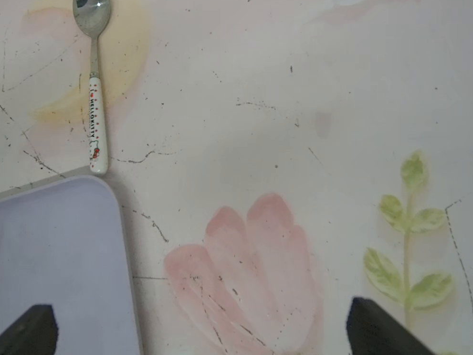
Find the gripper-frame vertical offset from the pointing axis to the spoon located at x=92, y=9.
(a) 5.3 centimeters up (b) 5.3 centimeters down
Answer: a
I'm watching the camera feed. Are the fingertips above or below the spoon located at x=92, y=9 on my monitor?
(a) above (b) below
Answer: b
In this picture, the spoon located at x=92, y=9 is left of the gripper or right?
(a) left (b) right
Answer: a
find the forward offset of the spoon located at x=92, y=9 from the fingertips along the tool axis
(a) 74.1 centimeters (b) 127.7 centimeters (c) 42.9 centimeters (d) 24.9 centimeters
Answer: d
